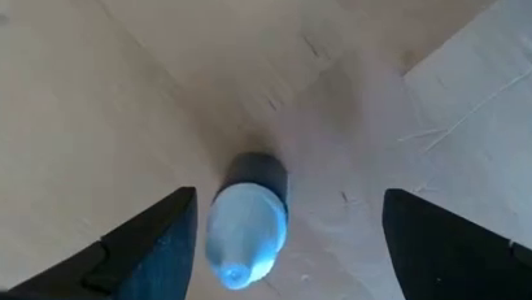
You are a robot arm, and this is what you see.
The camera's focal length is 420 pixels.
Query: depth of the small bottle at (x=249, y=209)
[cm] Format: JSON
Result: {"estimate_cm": 9.0}
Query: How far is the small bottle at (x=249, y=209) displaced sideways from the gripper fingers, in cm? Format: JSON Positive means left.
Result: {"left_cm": 1.2}
